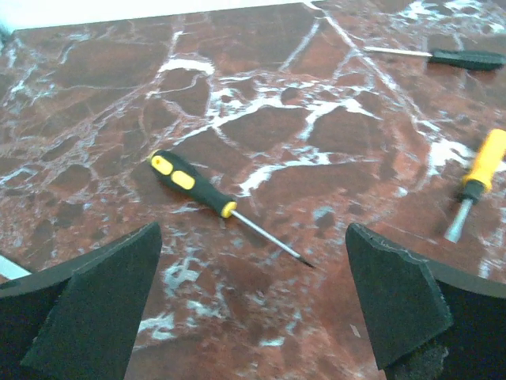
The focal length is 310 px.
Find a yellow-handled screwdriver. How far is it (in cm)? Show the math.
Position in the image: (172, 170)
Edges: (150, 155), (307, 260)
Size in the image = √((307 - 150)² + (260 - 155)²) = 189 px
True size ≈ 15.1 cm
Distance from the camera = focal length · true size / size in the image = 310 · 15.1 / 189 = 24.8 cm
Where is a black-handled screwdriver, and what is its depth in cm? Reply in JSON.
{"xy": [470, 59], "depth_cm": 32.8}
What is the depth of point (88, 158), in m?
0.287
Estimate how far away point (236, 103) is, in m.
0.322
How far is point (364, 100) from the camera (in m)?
0.317
